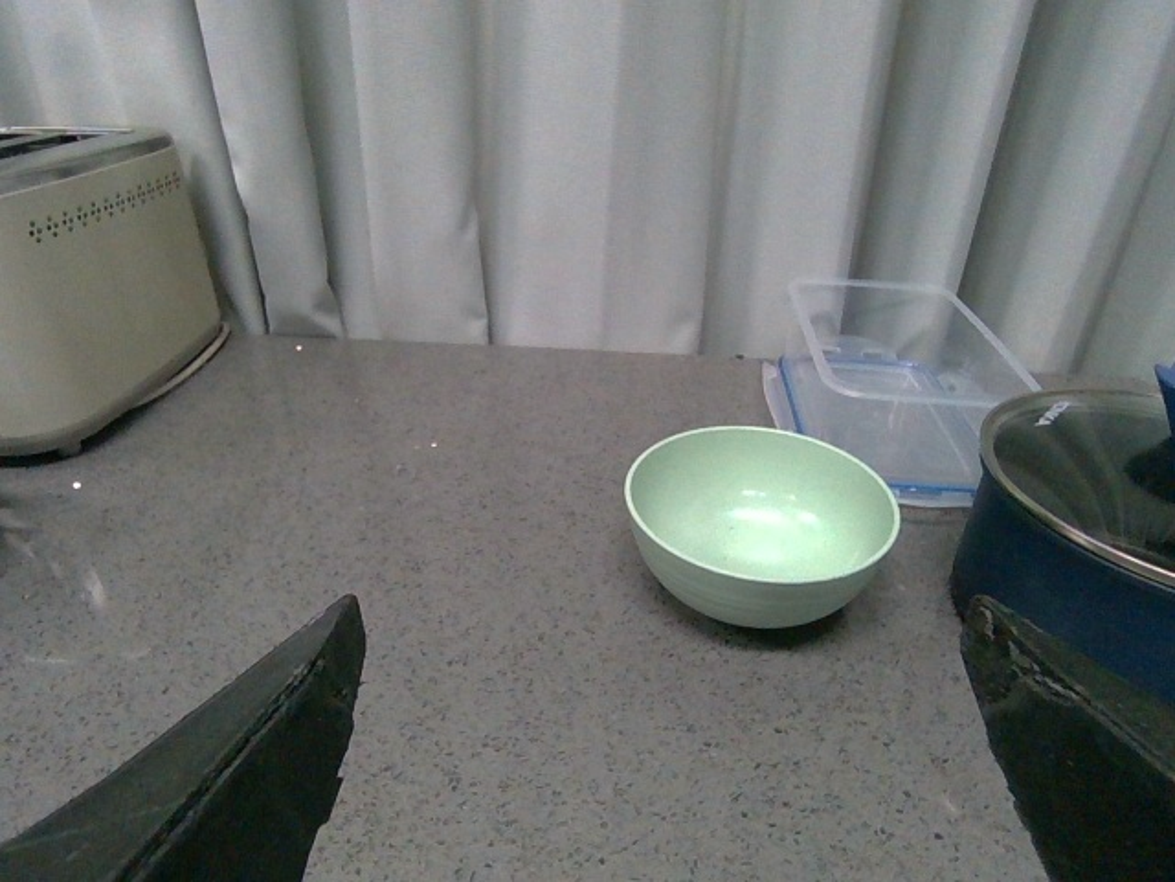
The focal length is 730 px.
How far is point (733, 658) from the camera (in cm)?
35.4
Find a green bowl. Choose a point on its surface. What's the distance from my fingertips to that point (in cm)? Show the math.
Where the fingertips would meet: pixel (645, 614), depth: about 10.0 cm
Green bowl: pixel (764, 528), depth: about 42.4 cm
Ahead = object depth - fingertip depth = 42.4 - 10.0 = 32.4 cm
Right of the fingertips: about 9.4 cm
Down from the fingertips: about 2.3 cm
Straight-line distance = sqrt(ahead^2 + right^2 + down^2) = sqrt(32.4^2 + 9.4^2 + 2.3^2) = 33.8 cm
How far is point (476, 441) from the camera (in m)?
0.54
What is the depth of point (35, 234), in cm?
46.6
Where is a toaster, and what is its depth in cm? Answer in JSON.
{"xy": [107, 298], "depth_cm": 52.8}
